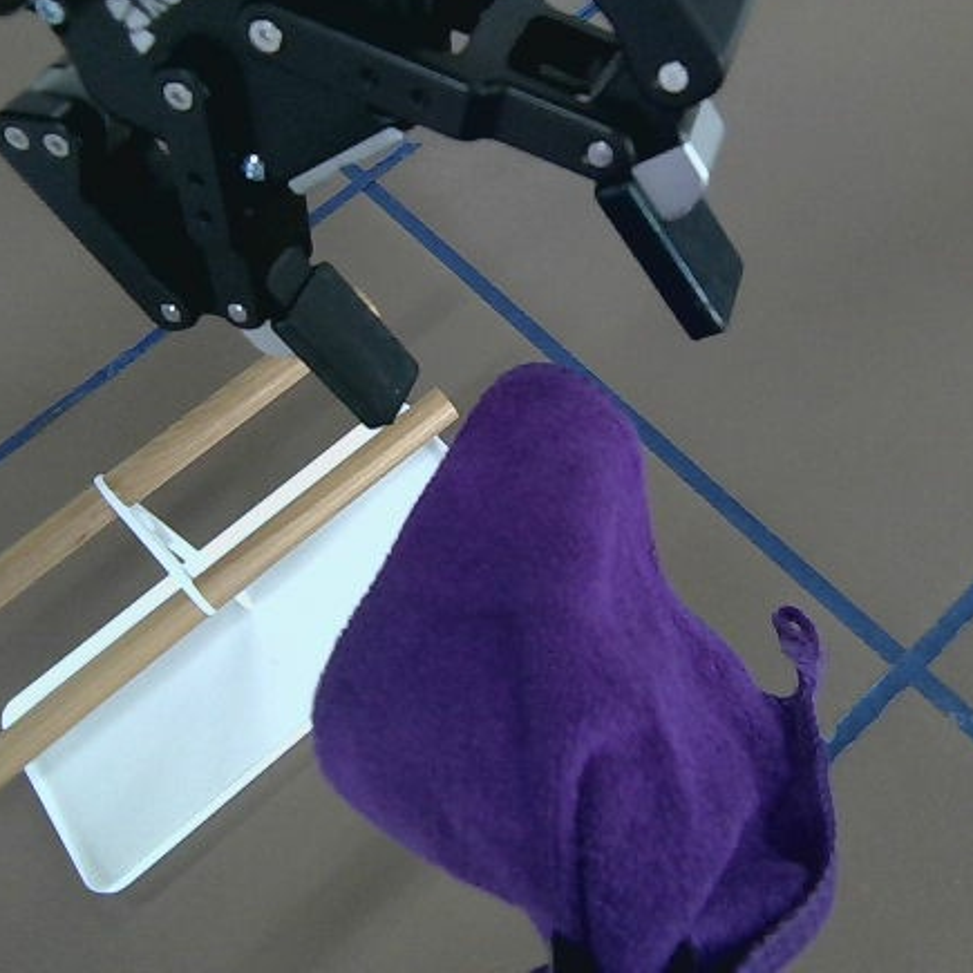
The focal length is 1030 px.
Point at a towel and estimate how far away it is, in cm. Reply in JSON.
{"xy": [533, 716], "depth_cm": 15.4}
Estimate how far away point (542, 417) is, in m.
0.195
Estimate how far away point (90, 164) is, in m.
0.214
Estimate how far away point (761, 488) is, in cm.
48.5
